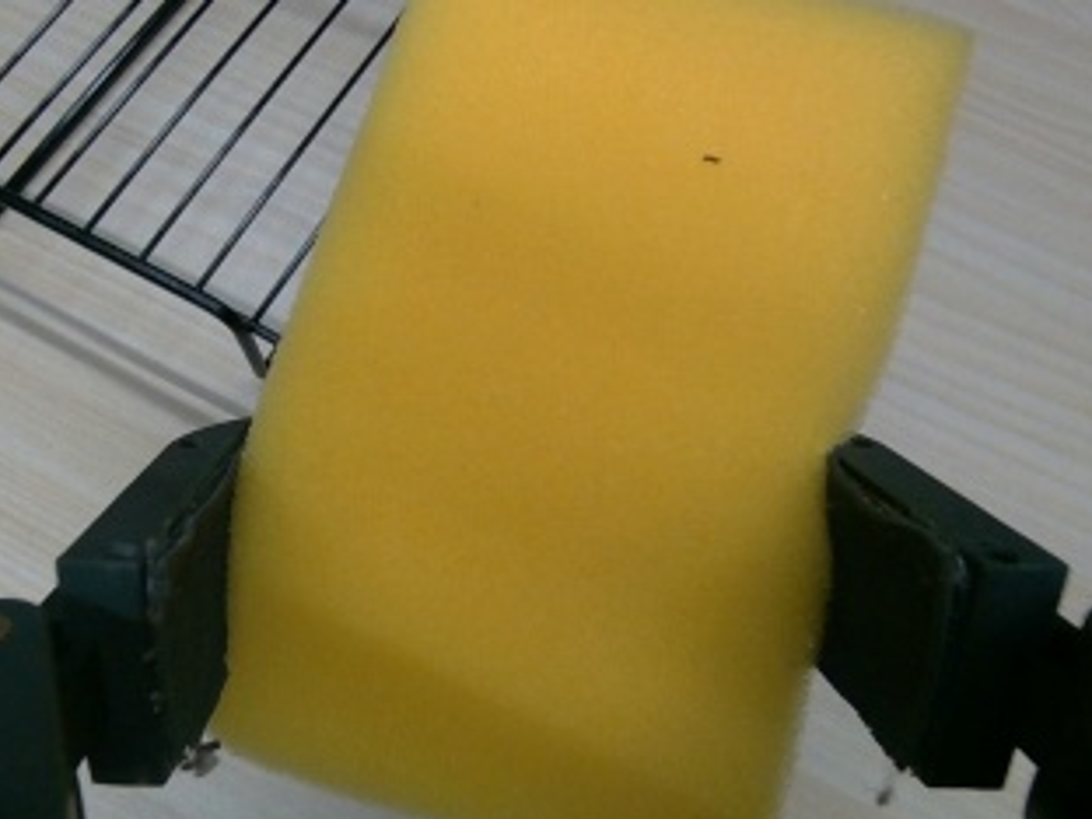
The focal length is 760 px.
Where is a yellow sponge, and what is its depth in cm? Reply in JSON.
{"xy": [579, 358], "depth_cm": 8.7}
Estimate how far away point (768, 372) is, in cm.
8.6
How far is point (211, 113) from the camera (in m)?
0.256
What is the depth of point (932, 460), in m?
0.227
